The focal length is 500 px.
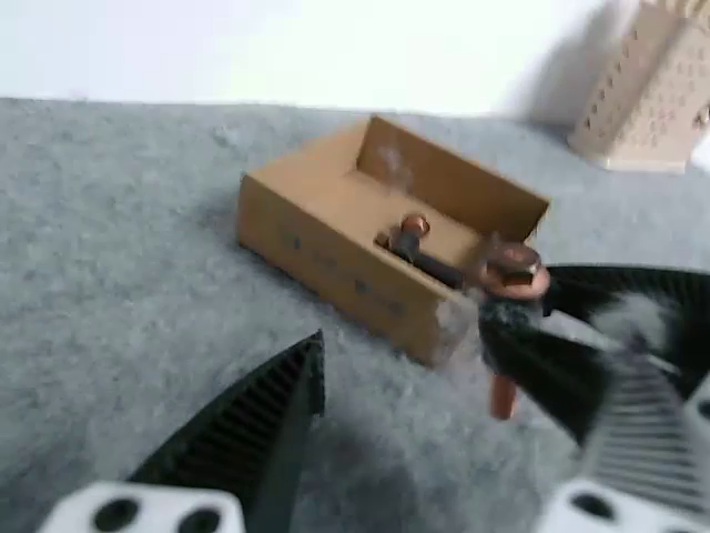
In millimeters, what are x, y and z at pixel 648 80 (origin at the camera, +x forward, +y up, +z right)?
(506, 187, 295)

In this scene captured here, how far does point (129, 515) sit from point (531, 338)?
0.358ft

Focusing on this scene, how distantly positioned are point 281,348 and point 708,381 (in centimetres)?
17.5

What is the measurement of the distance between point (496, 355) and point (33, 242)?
0.237 meters

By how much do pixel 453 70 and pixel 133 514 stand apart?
535 mm

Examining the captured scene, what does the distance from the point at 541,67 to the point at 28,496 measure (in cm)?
59.4

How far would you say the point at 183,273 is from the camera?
0.872 feet

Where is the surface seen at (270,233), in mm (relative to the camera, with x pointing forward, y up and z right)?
(281, 18, -48)

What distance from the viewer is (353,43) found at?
1.546 feet

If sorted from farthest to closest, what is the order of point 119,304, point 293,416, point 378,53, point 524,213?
point 378,53, point 524,213, point 119,304, point 293,416

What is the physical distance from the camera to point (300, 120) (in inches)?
16.33

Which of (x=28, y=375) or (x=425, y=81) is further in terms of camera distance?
(x=425, y=81)

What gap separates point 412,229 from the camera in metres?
0.332

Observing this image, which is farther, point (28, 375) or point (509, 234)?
point (509, 234)

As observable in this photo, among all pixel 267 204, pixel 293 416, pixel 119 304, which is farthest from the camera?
pixel 267 204

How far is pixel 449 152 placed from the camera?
1.226 ft

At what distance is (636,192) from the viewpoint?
0.457 meters

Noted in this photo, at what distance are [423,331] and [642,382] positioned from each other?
14.6 centimetres

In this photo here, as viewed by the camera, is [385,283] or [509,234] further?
[509,234]

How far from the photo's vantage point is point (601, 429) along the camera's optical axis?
0.092 metres

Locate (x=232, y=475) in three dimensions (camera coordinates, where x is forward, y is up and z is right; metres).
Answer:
(0.084, -0.035, -0.021)

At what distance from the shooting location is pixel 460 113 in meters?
0.570

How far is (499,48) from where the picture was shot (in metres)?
0.531
